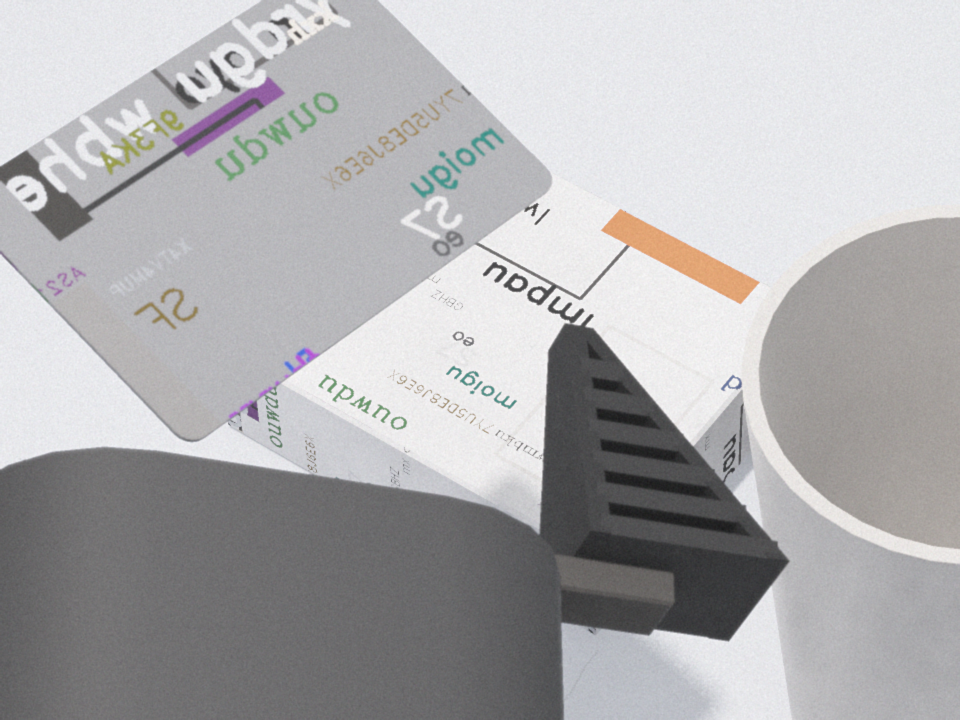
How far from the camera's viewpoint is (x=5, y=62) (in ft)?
2.955

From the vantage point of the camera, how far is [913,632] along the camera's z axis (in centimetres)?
70.7

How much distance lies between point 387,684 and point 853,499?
23.3 centimetres

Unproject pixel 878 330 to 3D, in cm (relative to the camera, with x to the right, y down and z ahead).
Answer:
(7.4, -0.5, 74.7)

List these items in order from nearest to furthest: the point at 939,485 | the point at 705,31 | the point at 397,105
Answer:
the point at 397,105 → the point at 939,485 → the point at 705,31

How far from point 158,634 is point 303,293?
87 mm

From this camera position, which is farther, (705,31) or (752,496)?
(705,31)

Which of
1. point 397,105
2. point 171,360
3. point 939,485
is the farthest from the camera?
point 939,485

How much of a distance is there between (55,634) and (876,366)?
24.4cm

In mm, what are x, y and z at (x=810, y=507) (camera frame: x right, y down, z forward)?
(57, 25, 692)

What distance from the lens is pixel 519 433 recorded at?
79.8cm

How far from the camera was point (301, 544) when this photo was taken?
0.568m

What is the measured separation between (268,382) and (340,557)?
0.168 ft

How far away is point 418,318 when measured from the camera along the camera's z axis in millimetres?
817

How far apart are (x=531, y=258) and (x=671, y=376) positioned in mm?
42

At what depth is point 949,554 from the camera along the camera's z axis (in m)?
0.684

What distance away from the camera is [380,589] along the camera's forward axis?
1.863 feet

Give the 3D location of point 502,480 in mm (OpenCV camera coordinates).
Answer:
(4, 24, 791)

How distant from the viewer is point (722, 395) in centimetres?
80.3

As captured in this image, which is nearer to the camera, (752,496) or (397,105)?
(397,105)

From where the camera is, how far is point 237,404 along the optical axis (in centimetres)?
60.8

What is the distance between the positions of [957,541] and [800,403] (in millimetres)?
65
